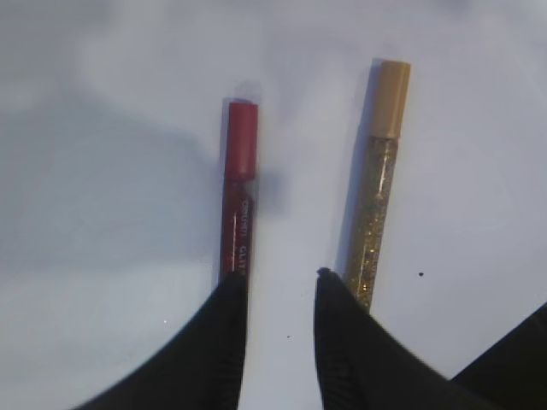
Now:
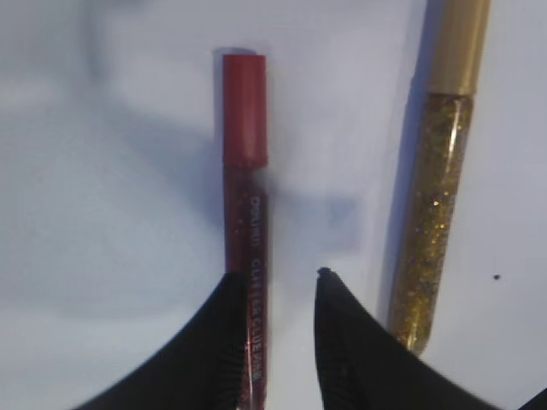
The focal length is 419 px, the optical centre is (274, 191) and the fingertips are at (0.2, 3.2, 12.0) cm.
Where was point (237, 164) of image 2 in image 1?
[233, 177]
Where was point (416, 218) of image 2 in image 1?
[359, 222]
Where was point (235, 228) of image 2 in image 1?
[229, 222]
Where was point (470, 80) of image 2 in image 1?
[394, 128]
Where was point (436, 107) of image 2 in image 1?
[372, 145]
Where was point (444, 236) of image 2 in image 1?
[378, 236]
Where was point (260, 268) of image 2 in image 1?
[246, 253]
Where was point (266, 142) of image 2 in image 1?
[255, 163]
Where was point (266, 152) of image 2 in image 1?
[254, 170]
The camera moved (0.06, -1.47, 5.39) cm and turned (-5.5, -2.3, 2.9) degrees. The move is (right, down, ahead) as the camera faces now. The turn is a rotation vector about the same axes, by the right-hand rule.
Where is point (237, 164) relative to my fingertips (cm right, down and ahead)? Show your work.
Match in image 1: (233, 177)
Lens distortion: small
Without the rotation = (233, 177) rotated by (5.5, 2.3, -2.9) degrees = (248, 138)
Disparity in y = 138 − 164 = -26 px
Pixels from centre = 138 − 191 = -53 px
Depth = (focal length × move down − pixels from centre × move ahead) / disparity = (419 × (-1.47) − (-53) × 5.39) / (-26) = (-615.93 − (-285.67)) / (-26) = -330.26 / (-26) = 12.7 cm
Right of the camera = (x − centre x) × depth / focal length = (237 − 274) × 12.7 / 419 = -1.1 cm
Down from the camera = (y − centre y) × depth / focal length = (164 − 191) × 12.7 / 419 = -0.8 cm
Offset = (right, down, depth) − fingertips = (-1.1, -0.8, 12.7) − (0.2, 3.2, 12.0) = (-1.3, -4.0, 0.7) cm
Would the fingertips close on that exact spot? no
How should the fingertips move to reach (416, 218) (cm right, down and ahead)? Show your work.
Match in image 1: (359, 222)
Lens distortion: small
Without the rotation = (359, 222) rotated by (5.5, 2.3, -2.9) degrees = (377, 177)
Disparity in y = 177 − 218 = -41 px
Pixels from centre = 177 − 191 = -14 px
Depth = (focal length × move down − pixels from centre × move ahead) / disparity = (419 × (-1.47) − (-14) × 5.39) / (-41) = (-615.93 − (-75.46)) / (-41) = -540.47 / (-41) = 13.2 cm
Right of the camera = (x − centre x) × depth / focal length = (416 − 274) × 13.2 / 419 = 4.5 cm
Down from the camera = (y − centre y) × depth / focal length = (218 − 191) × 13.2 / 419 = 0.9 cm
Offset = (right, down, depth) − fingertips = (4.5, 0.9, 13.2) − (0.2, 3.2, 12.0) = (4.3, -2.3, 1.2) cm
Would the fingertips close on that exact spot? no
